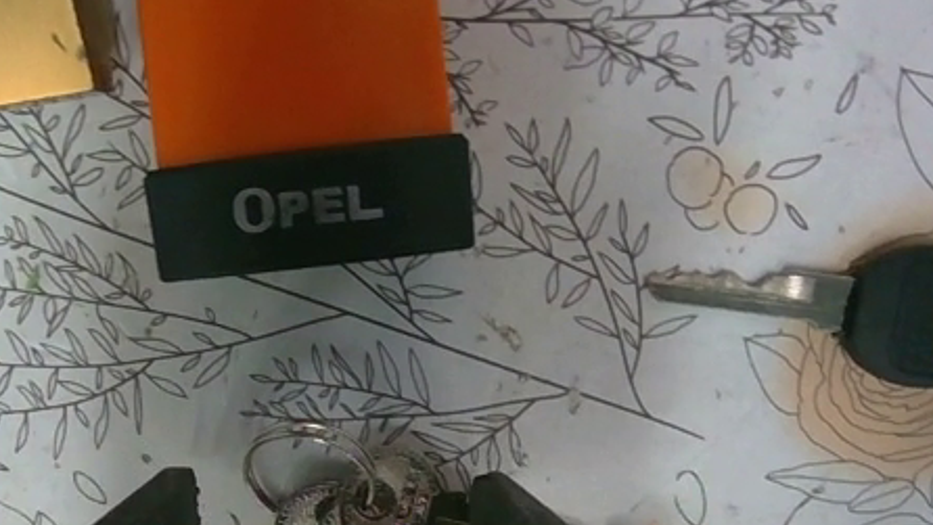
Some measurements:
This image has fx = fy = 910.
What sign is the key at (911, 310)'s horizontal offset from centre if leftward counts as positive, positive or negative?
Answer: Negative.
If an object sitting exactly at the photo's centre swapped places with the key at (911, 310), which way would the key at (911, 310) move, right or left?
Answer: Left.
